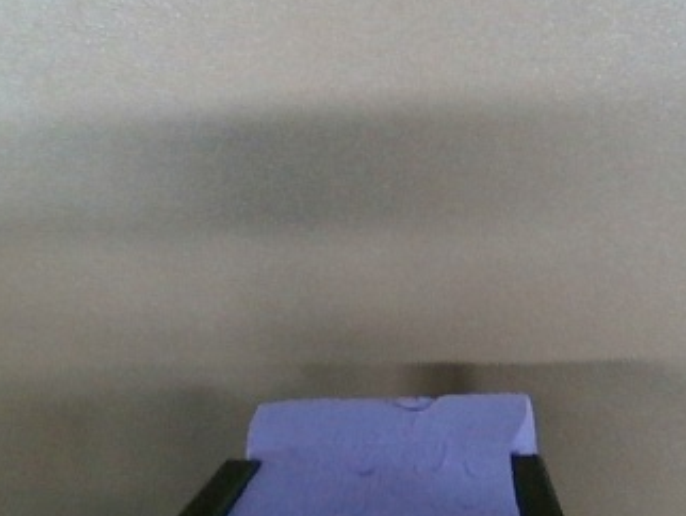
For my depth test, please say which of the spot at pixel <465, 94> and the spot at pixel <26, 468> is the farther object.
the spot at pixel <26, 468>

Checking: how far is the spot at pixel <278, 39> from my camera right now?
19.7 centimeters

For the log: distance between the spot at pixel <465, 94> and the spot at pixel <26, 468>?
16.4 centimeters

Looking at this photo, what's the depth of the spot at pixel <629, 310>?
19.0 centimeters

